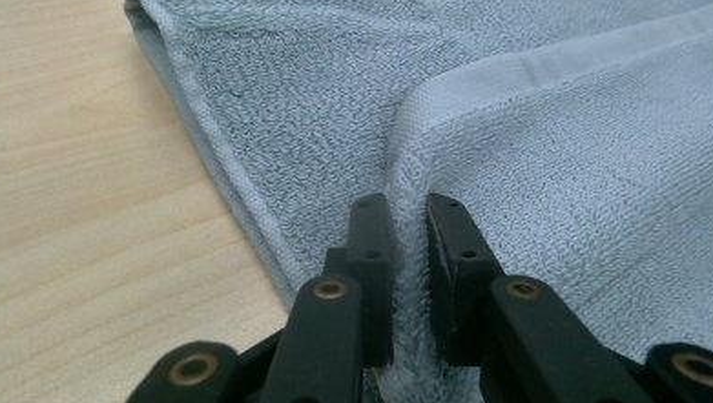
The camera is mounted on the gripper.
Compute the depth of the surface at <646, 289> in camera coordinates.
About 11.8 centimeters.
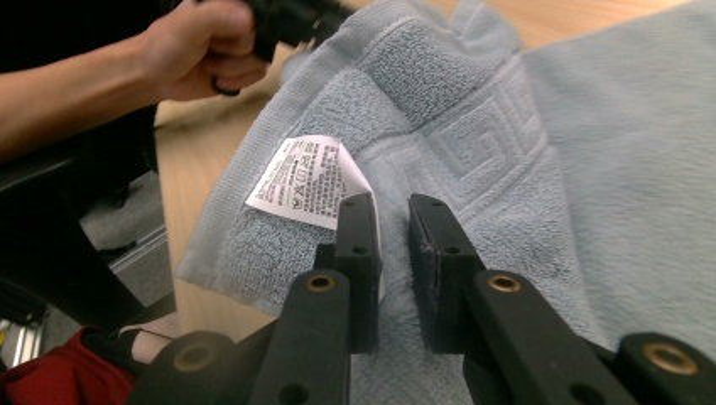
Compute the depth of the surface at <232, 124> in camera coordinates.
About 33.0 centimeters.
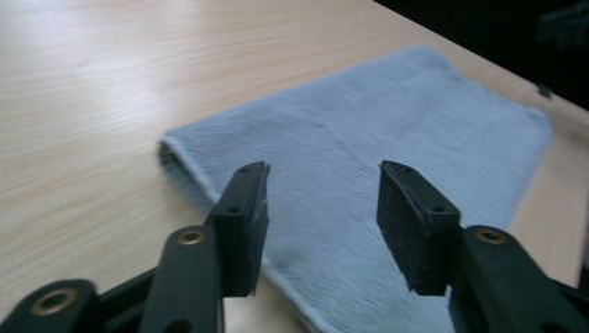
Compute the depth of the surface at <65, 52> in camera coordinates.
About 25.5 centimeters.
